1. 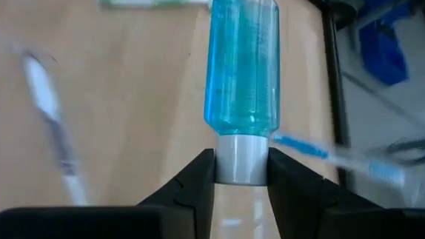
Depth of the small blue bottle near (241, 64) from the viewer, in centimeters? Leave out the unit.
9.8
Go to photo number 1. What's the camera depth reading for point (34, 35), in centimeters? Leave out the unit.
22.7
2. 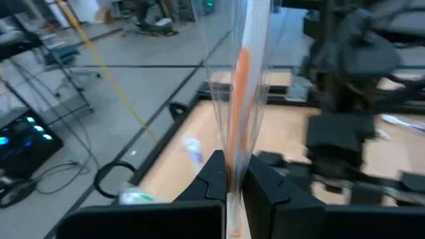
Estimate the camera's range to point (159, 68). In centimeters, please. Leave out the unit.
301.6
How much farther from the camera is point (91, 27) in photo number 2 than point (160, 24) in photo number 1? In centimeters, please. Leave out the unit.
519.6
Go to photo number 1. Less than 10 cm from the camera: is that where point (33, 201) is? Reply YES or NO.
NO
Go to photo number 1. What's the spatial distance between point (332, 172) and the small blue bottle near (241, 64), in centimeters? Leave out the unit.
36.8
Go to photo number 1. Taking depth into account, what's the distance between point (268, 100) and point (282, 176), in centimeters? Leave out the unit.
3.0
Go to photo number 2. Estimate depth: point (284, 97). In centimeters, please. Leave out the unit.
60.7
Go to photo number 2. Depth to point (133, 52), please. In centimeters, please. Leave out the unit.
379.2
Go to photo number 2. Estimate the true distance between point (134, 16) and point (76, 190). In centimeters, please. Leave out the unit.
397.5
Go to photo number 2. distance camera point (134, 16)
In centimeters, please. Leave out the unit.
447.8
